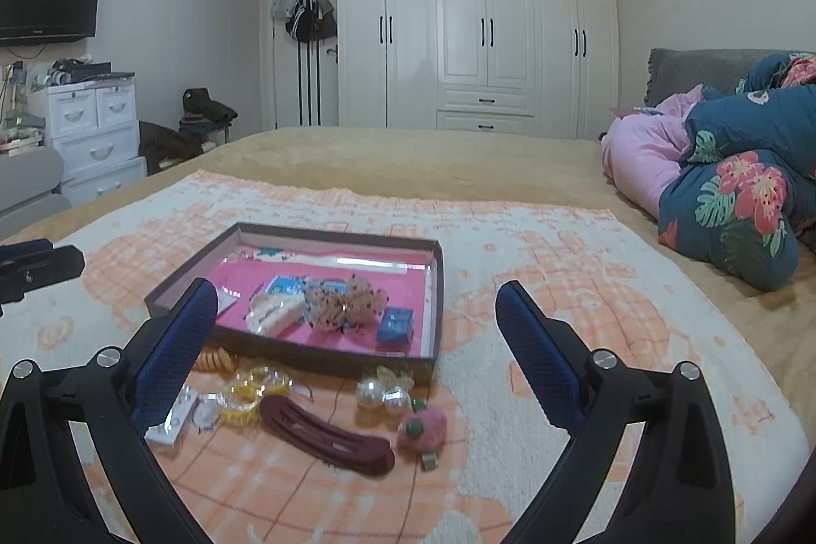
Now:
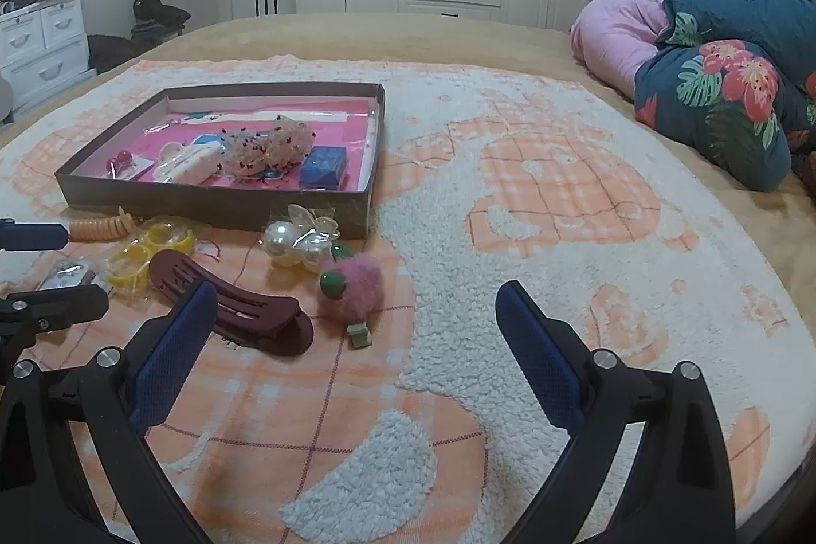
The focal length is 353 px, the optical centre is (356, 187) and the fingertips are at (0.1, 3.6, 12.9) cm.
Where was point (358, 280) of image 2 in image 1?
[432, 426]
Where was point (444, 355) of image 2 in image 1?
[489, 473]
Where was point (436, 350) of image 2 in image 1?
[483, 470]
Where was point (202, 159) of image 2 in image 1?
[289, 310]
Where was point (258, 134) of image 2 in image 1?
[332, 286]
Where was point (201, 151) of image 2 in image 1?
[288, 303]
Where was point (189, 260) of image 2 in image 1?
[292, 403]
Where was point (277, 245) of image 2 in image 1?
[368, 398]
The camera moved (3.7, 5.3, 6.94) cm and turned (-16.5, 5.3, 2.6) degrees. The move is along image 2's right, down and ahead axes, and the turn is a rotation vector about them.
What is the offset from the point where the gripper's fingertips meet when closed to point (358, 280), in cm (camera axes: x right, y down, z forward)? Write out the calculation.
Same point in image 1: (432, 426)
Lens distortion: too large to triangulate
Depth ≈ 17.0 cm
Right of the camera = (x − centre x) × depth / focal length = (358 − 356) × 17.0 / 353 = 0.1 cm
Down from the camera = (y − centre y) × depth / focal length = (280 − 187) × 17.0 / 353 = 4.5 cm
From the fingertips = (right, down, depth) − fingertips = (0.1, 4.5, 17.0) − (0.1, 3.6, 12.9) = (0.0, 0.9, 4.1) cm
Would the fingertips close on that exact spot? no
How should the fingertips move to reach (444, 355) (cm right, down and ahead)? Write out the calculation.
Same point in image 1: (489, 473)
Lens distortion: too large to triangulate
Depth ≈ 15.5 cm
Right of the camera ≈ 4.3 cm
Down from the camera ≈ 8.2 cm
From the fingertips = (right, down, depth) − fingertips = (4.3, 8.2, 15.5) − (0.1, 3.6, 12.9) = (4.2, 4.6, 2.6) cm
Would the fingertips close on that exact spot? no
